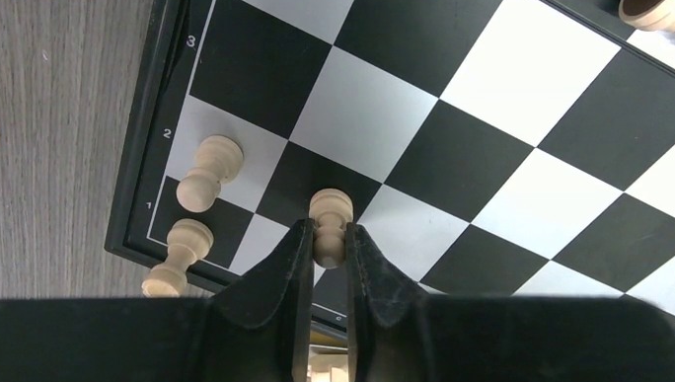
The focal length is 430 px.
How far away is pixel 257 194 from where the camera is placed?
15.7 centimetres

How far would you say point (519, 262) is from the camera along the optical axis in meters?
0.163

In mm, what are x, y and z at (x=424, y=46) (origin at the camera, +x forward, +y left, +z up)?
(120, -25, 41)

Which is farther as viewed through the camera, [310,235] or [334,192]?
[334,192]

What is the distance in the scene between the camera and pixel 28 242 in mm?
215

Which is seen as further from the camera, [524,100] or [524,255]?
[524,255]

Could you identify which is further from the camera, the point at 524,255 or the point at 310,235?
the point at 524,255

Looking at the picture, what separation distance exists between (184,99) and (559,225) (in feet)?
0.445

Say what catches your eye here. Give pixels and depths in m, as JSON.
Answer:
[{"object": "board", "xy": [469, 151], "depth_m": 0.138}]

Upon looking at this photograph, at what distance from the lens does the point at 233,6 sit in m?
0.119

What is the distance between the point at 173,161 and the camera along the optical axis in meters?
0.152

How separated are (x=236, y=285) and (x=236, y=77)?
70 millimetres

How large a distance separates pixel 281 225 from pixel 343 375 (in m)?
0.106

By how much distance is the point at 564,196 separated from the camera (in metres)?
0.144

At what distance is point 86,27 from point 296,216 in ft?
0.331

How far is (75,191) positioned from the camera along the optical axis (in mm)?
192

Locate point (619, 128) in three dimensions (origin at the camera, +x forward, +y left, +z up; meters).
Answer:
(0.129, -0.086, 0.019)

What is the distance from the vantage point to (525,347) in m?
0.032
